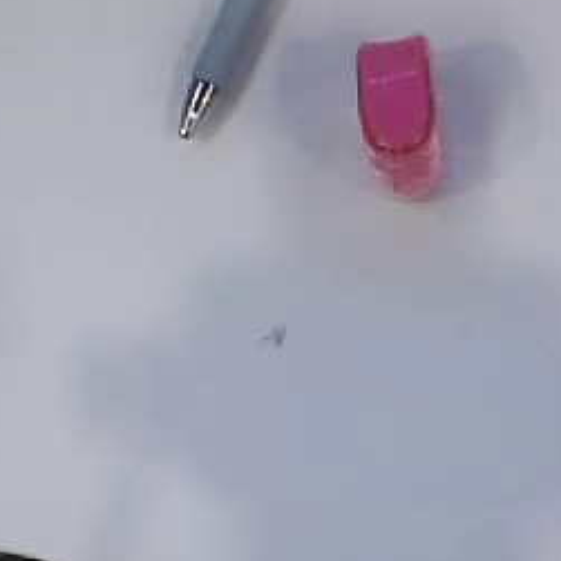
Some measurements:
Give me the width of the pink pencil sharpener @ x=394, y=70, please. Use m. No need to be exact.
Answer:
0.02
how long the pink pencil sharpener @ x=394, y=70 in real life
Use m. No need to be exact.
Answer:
0.04
